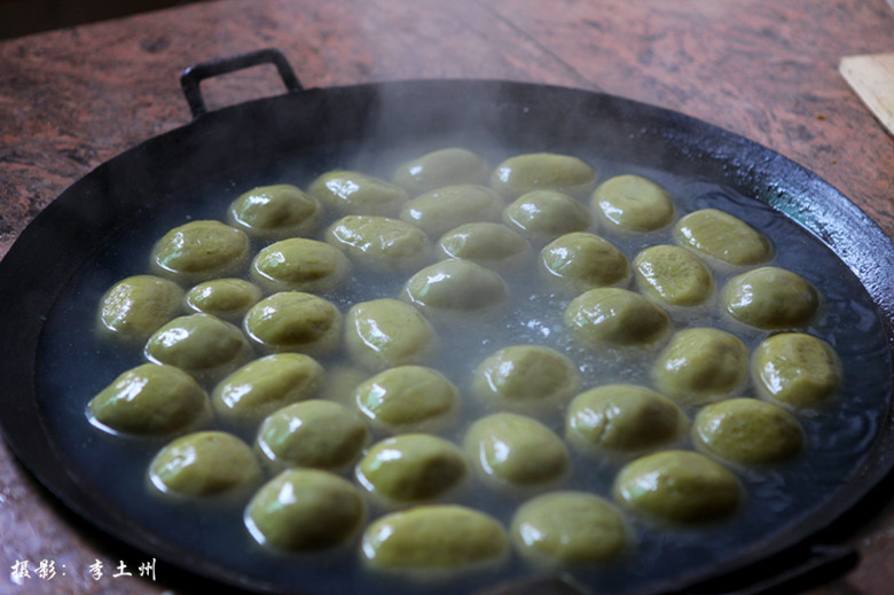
The estimate for the length of the metal handle loop is 0.087 metres.
In the real world, the longest dimension of the pale green dough ball at (434, 540) is about 0.081 metres.
A string stretched from the metal handle loop at (232, 67) to the pale green dough ball at (434, 540) would measure 0.463 metres.
